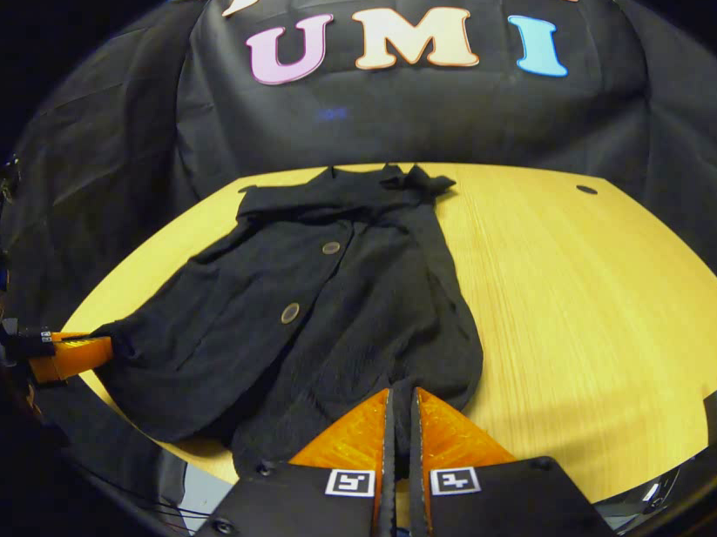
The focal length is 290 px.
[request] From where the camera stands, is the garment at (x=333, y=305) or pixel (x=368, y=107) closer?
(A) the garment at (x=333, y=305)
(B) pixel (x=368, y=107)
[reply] A
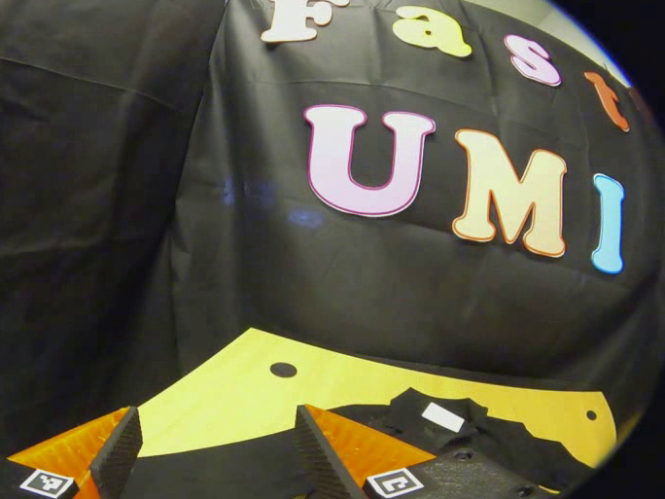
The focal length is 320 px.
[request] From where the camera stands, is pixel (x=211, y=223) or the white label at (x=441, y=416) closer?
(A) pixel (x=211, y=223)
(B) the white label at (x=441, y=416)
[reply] B
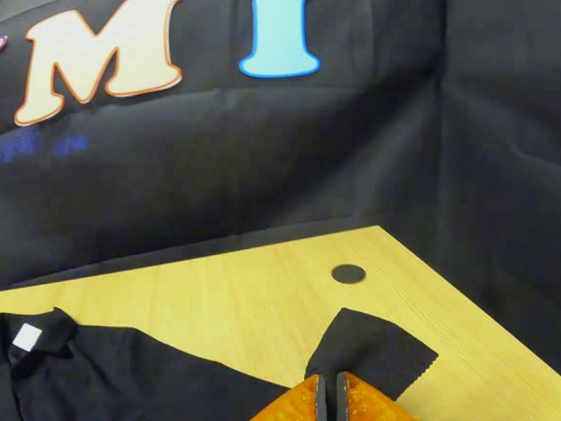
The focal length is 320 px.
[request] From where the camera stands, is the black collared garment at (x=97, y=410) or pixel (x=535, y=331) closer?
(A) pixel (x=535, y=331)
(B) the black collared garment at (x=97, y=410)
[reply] B
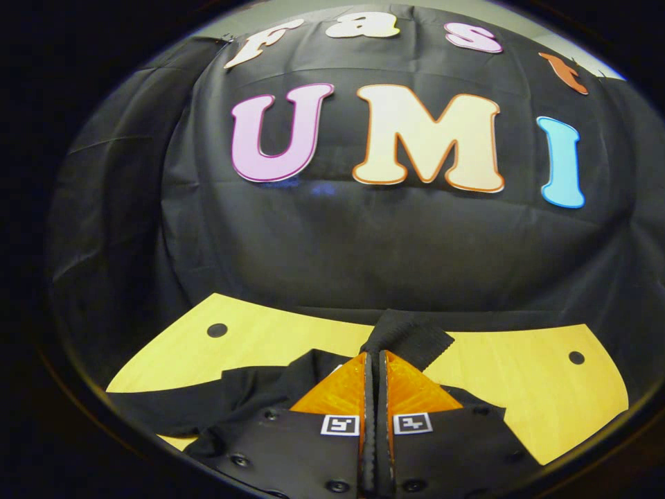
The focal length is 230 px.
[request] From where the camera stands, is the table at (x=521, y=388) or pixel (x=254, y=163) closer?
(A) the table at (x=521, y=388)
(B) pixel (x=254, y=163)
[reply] A
